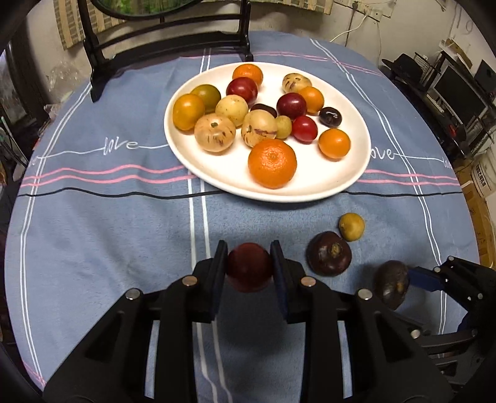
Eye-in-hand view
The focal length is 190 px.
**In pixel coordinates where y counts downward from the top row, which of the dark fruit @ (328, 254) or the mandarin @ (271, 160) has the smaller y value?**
the mandarin

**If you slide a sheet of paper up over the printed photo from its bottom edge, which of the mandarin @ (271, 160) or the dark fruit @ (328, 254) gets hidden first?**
the dark fruit

